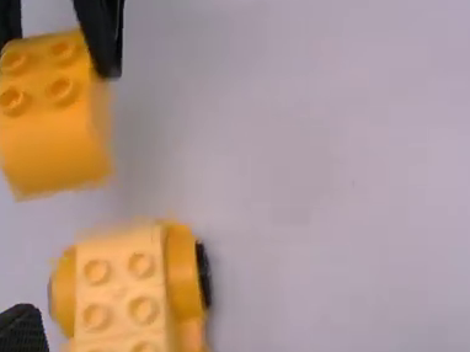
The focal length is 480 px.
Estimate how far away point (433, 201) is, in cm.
23.4
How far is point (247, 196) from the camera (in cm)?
23.4
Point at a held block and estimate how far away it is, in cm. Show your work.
Position in the image: (59, 115)
Edge pixels: (31, 37), (60, 190)
Apparent size = sqrt((60 - 31)^2 + (190 - 37)^2) = 156 px
Physical size ≈ 5.4 cm
Distance from the camera = focal length * physical size / apparent size = 480 * 5.4 / 156 = 16.6 cm
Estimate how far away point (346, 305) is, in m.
0.210
